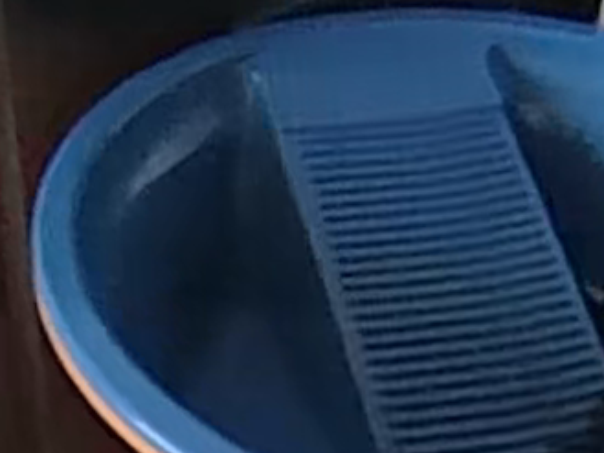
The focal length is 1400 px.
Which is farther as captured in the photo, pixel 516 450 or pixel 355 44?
pixel 355 44

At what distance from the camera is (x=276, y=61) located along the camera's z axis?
893mm

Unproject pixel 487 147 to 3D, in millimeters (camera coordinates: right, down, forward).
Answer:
(120, -52, 923)

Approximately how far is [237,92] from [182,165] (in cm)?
6.4

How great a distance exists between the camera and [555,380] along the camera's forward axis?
0.836 meters

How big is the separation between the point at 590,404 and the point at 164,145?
0.291 metres

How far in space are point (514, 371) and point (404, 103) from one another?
19.1 cm

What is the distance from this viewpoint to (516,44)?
3.126 ft

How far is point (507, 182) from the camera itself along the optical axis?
0.917 m

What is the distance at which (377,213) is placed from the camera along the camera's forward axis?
87.4 cm

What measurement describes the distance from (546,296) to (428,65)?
17.2cm

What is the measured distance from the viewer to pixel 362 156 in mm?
892

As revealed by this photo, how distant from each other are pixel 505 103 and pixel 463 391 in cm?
21.1

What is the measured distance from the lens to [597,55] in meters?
0.945

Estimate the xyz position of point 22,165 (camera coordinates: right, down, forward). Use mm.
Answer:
(-197, -43, 975)

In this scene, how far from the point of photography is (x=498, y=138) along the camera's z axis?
92.4 centimetres

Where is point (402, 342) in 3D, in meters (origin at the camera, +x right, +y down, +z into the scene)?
(0.059, 0.068, 0.833)

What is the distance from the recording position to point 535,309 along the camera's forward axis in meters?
0.869

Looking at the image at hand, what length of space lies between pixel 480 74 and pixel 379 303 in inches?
7.41
